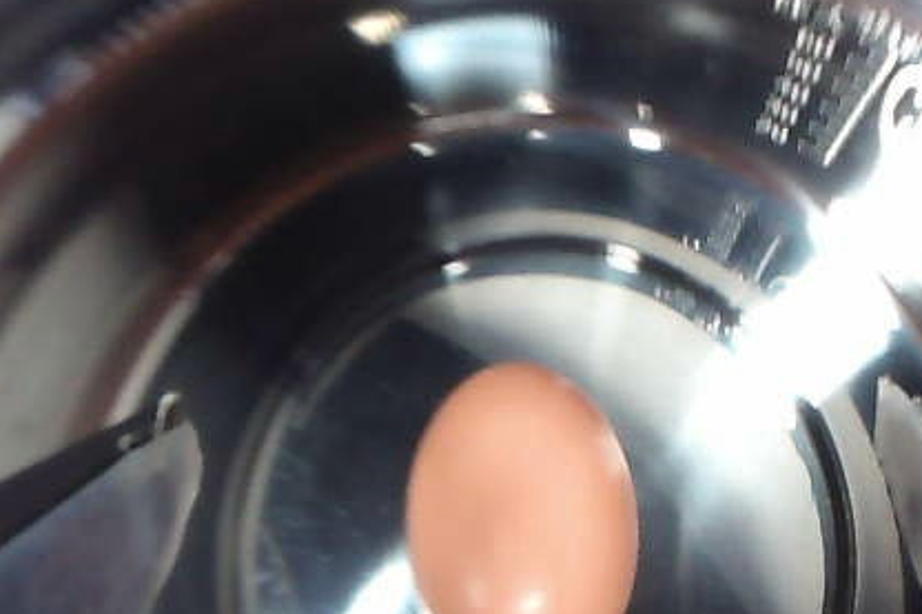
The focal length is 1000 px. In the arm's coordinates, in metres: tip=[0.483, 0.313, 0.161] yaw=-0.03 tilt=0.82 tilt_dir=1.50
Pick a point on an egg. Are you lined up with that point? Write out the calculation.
Egg: pixel (524, 526)
Where the gripper would land if lowered vertically: (532, 487)
Gap right in the picture ≈ -0.001 m
Gap up in the picture ≈ -0.006 m
Picture right, in the arm's axes = (cos(yaw), sin(yaw)) = (cos(-0.03), sin(-0.03)) = (1.000, -0.030)
Picture up, in the arm's axes = (-sin(yaw), cos(yaw)) = (0.030, 1.000)
Move = gap right × picture right + gap up × picture up = -0.001 × (1.000, -0.030) + (-0.006) × (0.030, 1.000) = (-0.001, -0.006) m
Target = tip + move = (0.483, 0.313) + (-0.001, -0.006) = (0.482, 0.307) m
Distance to move = √((-0.001)² + (-0.006)²) = 0.006 m
Lined up (within 0.02 m)? 0.006 < 0.02, so yes
